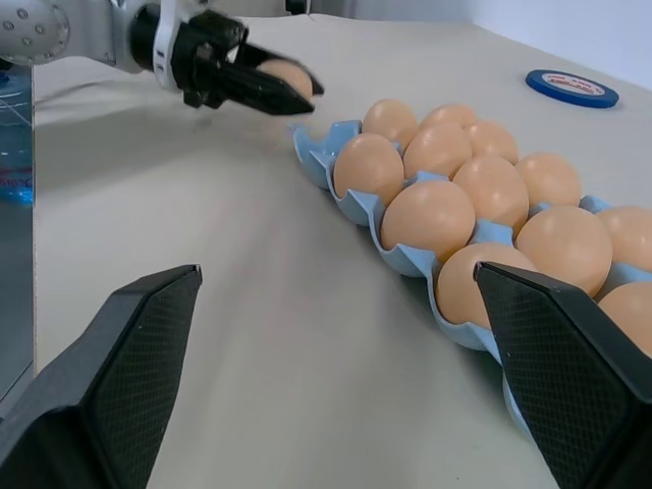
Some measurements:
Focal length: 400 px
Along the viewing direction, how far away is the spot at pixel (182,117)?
32.9 centimetres
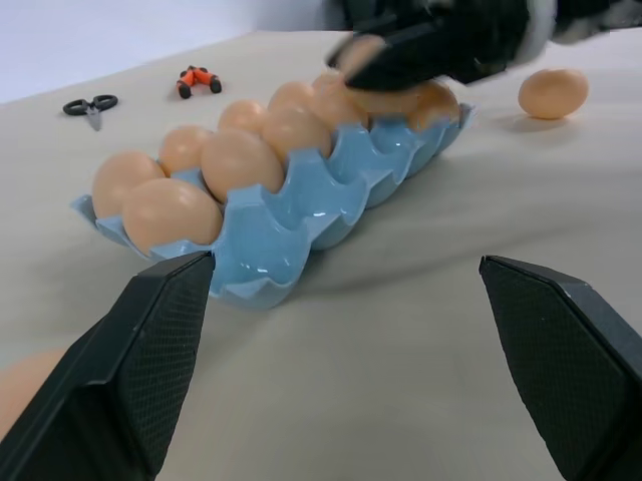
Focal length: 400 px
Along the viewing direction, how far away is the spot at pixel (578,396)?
6.6 centimetres
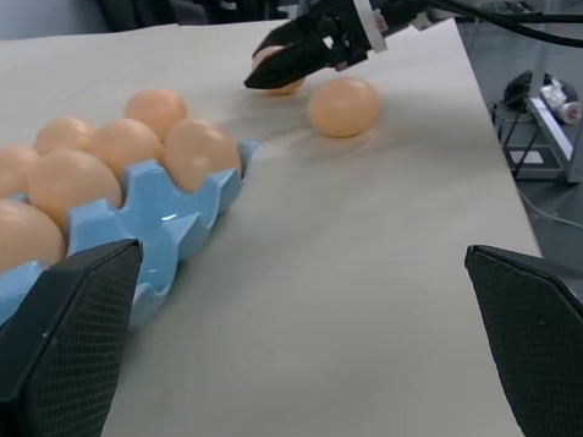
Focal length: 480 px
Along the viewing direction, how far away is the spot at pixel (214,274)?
23.9 centimetres
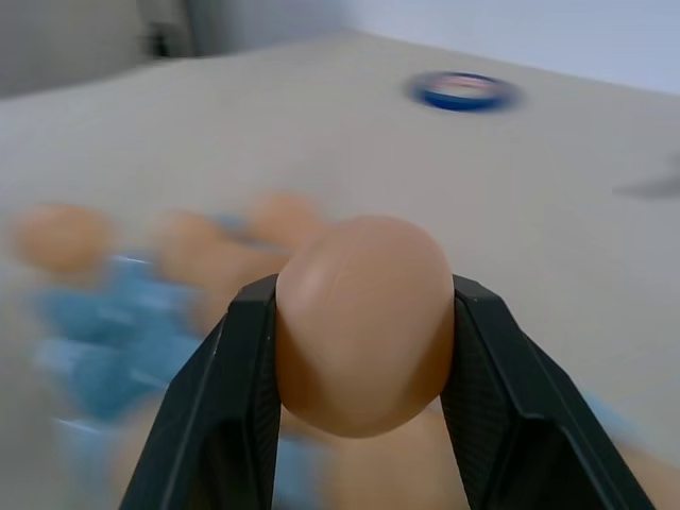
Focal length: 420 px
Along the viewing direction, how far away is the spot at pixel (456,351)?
7.8 centimetres
